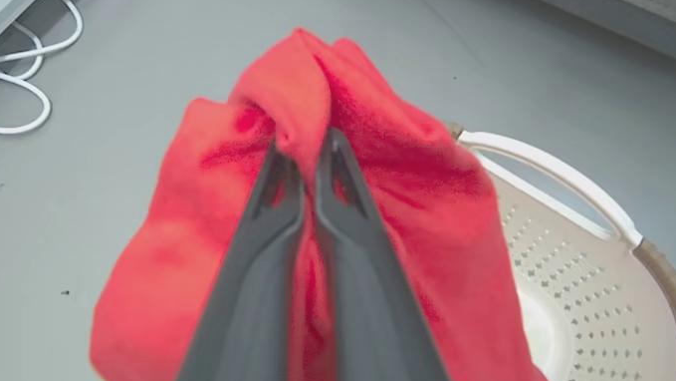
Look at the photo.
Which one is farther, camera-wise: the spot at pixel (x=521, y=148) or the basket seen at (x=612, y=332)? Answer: the basket seen at (x=612, y=332)
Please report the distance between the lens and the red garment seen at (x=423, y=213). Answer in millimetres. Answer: 107 millimetres
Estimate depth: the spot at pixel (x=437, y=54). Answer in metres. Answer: 0.520 metres
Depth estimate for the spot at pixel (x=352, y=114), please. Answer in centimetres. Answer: 9.9 centimetres
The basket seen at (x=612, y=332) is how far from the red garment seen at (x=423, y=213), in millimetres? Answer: 296 millimetres
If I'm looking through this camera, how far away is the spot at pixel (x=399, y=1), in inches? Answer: 21.5 inches
